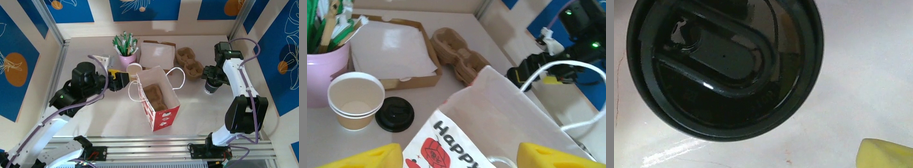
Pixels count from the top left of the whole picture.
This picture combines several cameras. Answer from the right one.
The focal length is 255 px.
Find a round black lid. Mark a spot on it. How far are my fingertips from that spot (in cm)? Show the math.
Where the fingertips would meet: pixel (731, 151), depth ≈ 9.4 cm
Round black lid: pixel (724, 43), depth ≈ 10.0 cm
Ahead = object depth - fingertip depth = 10.0 - 9.4 = 0.6 cm
Right of the fingertips ≈ -0.3 cm
Down from the fingertips ≈ -4.0 cm
Straight-line distance = √(ahead² + right² + down²) = √(0.6² + (-0.3)² + (-4.0)²) = 4.1 cm
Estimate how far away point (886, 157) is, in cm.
7.9
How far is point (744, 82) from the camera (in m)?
0.105
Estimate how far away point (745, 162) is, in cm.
25.5
